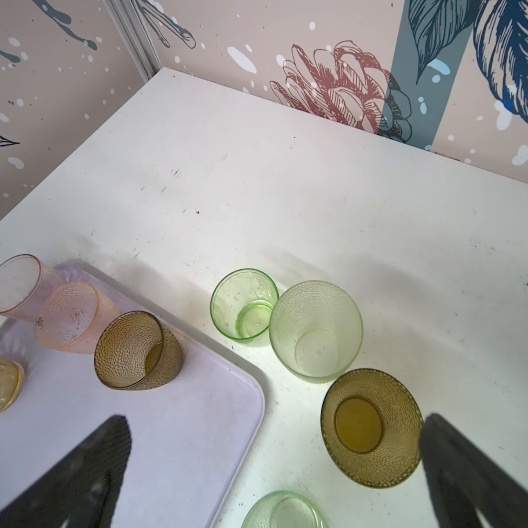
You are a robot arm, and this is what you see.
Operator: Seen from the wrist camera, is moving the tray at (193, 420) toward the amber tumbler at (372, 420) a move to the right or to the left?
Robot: right
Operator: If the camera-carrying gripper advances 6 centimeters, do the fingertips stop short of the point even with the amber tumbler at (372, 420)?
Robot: Yes
